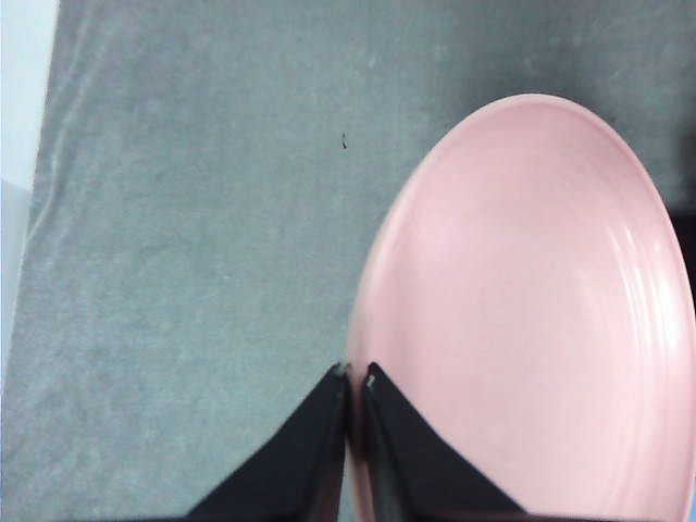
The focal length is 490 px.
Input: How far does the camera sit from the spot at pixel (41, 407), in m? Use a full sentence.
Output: The spot at pixel (41, 407) lies at roughly 0.481 m from the camera.
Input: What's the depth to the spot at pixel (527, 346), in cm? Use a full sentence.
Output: The distance from the camera to the spot at pixel (527, 346) is 20.4 cm.
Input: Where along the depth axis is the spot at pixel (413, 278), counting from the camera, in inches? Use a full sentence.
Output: From the viewpoint of this photo, the spot at pixel (413, 278) is 6.8 in away.
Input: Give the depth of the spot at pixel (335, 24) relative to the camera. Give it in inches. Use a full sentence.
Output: The spot at pixel (335, 24) lies at roughly 20.0 in from the camera.
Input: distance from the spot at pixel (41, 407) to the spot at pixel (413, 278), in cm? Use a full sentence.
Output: The estimated distance from the spot at pixel (413, 278) to the spot at pixel (41, 407) is 46.8 cm.
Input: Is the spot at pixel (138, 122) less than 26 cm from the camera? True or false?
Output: false
